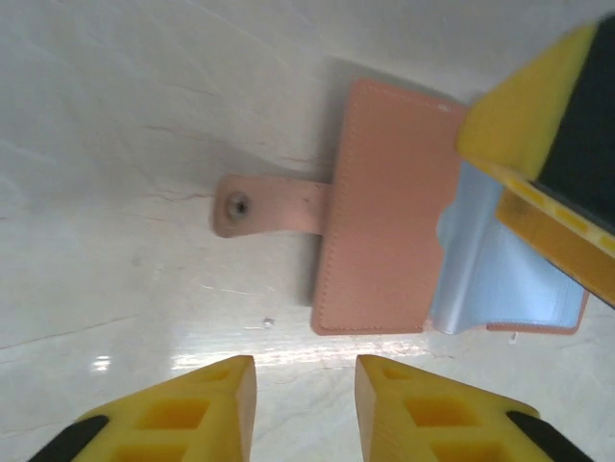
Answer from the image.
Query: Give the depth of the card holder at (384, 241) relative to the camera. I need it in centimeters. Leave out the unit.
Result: 16.1
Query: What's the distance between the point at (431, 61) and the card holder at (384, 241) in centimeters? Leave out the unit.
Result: 8.2
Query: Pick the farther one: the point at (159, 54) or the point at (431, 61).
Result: point at (431, 61)
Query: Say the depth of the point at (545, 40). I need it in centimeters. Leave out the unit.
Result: 17.6
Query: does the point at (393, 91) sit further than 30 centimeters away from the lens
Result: No.
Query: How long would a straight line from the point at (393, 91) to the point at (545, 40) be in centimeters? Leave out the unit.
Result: 9.1
